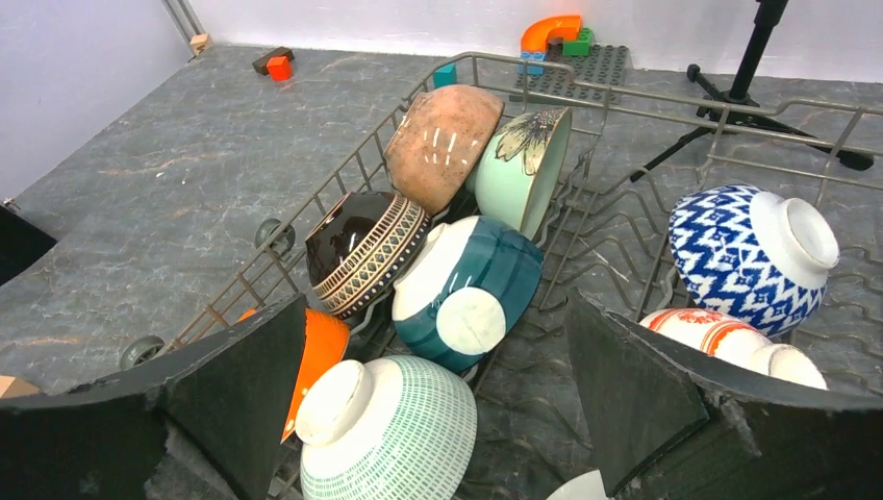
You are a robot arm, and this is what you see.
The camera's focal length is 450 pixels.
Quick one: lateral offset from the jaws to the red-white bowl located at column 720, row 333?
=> Right by 5.9 inches.
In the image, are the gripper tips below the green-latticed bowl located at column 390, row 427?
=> No.
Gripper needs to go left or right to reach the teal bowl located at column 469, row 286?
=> Right.
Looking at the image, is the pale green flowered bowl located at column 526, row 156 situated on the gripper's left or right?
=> Right.
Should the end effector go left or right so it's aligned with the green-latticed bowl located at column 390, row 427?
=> Left.
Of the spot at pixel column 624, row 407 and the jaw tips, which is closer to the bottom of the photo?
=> The spot at pixel column 624, row 407.
